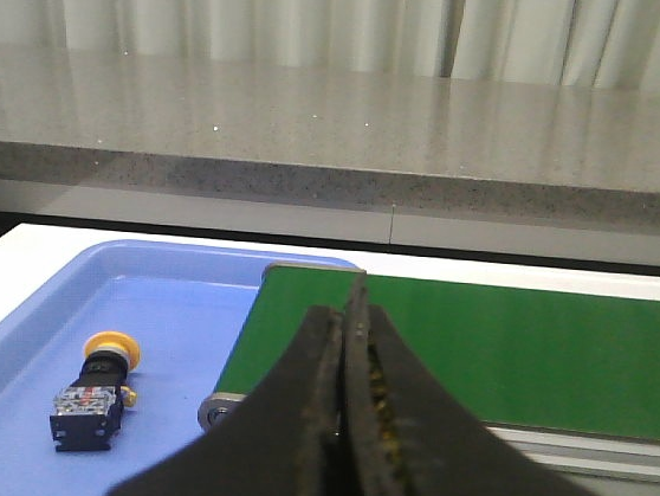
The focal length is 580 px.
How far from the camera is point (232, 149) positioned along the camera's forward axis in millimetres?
639

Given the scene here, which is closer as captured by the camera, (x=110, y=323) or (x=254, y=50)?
(x=110, y=323)

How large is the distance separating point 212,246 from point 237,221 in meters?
0.096

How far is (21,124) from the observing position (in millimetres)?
685

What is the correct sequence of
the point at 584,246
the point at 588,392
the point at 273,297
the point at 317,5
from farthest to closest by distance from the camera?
the point at 317,5
the point at 584,246
the point at 273,297
the point at 588,392

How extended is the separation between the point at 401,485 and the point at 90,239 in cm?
63.2

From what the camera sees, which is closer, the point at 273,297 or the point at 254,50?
the point at 273,297

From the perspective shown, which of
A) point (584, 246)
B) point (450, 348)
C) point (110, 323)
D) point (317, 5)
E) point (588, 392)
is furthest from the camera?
point (317, 5)

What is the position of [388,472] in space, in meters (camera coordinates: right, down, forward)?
(0.007, 0.025, 0.068)

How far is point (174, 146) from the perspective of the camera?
2.093ft

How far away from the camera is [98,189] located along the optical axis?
648mm

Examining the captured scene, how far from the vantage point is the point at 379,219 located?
63.2 centimetres

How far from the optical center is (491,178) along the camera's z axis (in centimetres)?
59.4

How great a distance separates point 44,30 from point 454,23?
81.3 cm

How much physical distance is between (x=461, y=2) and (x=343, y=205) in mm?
673

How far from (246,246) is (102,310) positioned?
0.172 meters

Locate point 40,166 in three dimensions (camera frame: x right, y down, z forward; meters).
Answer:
(-0.313, -0.089, 0.638)

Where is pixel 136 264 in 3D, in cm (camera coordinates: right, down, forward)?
(-18.4, 1.5, 56.3)

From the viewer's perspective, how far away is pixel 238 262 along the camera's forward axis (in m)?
0.553

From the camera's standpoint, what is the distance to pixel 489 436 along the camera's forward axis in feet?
0.237

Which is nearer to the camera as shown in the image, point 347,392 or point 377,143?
point 347,392

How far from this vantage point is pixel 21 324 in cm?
44.2

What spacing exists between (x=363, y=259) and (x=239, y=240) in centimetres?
14.6
